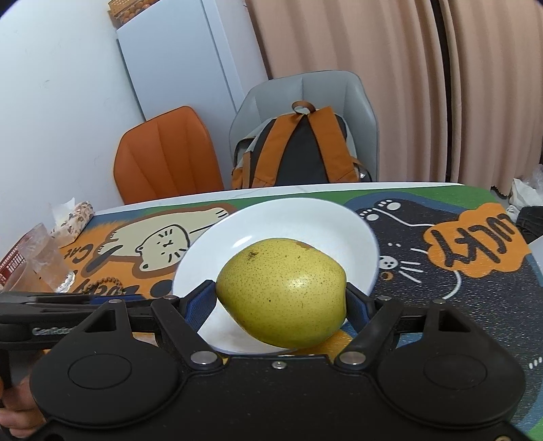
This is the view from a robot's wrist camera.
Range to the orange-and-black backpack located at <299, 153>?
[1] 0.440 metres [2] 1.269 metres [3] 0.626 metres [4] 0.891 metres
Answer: [3] 0.626 metres
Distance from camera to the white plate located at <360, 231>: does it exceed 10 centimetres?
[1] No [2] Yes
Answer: [2] Yes
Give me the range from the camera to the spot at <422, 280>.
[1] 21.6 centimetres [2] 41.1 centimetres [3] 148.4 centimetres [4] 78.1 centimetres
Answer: [1] 21.6 centimetres
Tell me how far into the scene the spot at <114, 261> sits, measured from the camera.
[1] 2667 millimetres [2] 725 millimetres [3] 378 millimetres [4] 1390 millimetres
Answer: [3] 378 millimetres
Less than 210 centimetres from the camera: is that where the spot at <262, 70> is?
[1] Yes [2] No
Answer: [1] Yes
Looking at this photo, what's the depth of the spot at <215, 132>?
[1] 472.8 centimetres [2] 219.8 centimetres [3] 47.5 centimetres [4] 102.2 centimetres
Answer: [4] 102.2 centimetres
